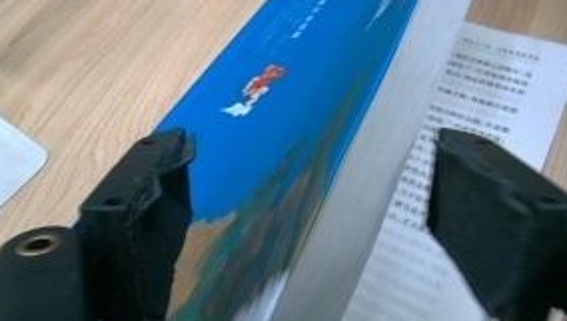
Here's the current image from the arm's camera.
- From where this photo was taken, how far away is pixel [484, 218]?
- 8.5 centimetres
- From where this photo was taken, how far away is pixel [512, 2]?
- 26.8 centimetres
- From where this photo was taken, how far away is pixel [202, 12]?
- 30.9 centimetres
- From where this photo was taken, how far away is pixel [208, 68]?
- 25.6 centimetres
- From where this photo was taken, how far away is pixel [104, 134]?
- 26.0 centimetres
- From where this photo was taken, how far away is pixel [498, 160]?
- 9.0 centimetres
